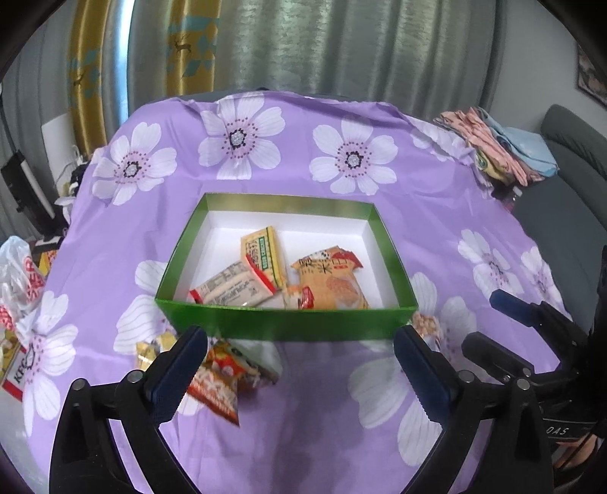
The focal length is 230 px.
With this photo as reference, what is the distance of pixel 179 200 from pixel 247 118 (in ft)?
0.84

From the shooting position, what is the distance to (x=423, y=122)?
1.677 ft

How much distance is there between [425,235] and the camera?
423 mm

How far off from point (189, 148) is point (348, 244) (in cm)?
44.2

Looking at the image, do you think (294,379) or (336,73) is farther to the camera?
(336,73)

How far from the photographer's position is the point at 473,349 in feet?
0.35

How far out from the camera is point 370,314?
0.22m

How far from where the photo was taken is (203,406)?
0.608ft

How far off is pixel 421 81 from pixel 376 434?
4.265ft

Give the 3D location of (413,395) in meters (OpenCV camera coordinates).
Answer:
(0.127, 0.153, 0.210)

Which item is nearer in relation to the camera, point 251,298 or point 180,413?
point 180,413

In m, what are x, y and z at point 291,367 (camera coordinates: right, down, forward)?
(-0.011, 0.116, 0.233)

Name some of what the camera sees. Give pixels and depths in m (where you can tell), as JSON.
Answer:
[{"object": "green box", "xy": [285, 323], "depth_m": 0.220}, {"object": "red-and-white carton", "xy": [14, 371]}, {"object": "purple flowered cloth", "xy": [436, 236], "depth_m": 0.426}, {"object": "gold wrapper", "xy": [150, 348], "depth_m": 0.177}, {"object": "white-and-red packet", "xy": [231, 290], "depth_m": 0.267}, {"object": "white plastic bag", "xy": [19, 274]}]

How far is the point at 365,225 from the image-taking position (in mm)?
382

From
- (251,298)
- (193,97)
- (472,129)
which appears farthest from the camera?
(472,129)

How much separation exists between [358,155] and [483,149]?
43.5 centimetres

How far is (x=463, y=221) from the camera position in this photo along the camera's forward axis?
51.2cm

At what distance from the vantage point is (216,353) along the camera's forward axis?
18.9cm
